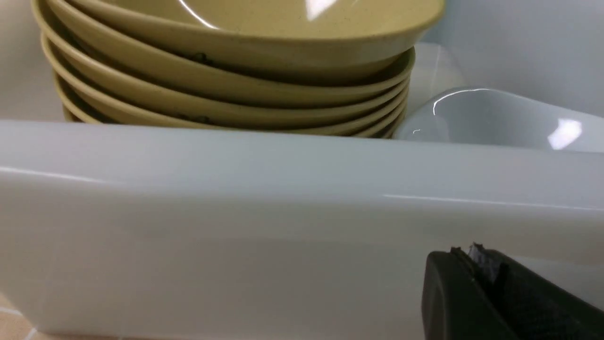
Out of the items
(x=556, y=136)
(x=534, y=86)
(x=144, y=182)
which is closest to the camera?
(x=144, y=182)

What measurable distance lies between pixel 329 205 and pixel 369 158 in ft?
0.061

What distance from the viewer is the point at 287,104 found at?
0.581 ft

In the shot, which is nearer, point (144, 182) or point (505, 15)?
point (144, 182)

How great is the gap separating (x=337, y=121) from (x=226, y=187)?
4.04 inches

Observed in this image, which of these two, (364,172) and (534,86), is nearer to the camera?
(364,172)

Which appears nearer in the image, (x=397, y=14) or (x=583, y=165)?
(x=583, y=165)

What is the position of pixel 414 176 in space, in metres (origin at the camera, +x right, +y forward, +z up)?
(0.028, 0.107, 0.000)

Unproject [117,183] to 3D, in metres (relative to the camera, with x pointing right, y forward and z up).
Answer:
(-0.044, 0.101, -0.002)

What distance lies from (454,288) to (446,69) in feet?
1.520

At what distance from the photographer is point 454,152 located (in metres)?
0.115

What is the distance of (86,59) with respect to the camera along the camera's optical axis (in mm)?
167

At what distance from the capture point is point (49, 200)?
0.348 ft

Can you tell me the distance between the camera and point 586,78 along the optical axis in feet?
0.953

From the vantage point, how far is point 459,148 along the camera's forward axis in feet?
0.382

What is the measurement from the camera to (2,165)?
0.336 ft

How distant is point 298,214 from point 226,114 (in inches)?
3.14

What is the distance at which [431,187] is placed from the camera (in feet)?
0.343

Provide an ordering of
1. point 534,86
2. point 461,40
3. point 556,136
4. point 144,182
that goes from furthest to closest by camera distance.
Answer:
point 461,40
point 534,86
point 556,136
point 144,182

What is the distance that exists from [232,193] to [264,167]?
0.035 feet

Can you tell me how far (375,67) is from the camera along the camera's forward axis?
0.634 feet

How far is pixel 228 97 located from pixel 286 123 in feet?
0.089

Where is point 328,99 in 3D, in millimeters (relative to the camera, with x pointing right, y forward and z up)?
(10, 180, 32)
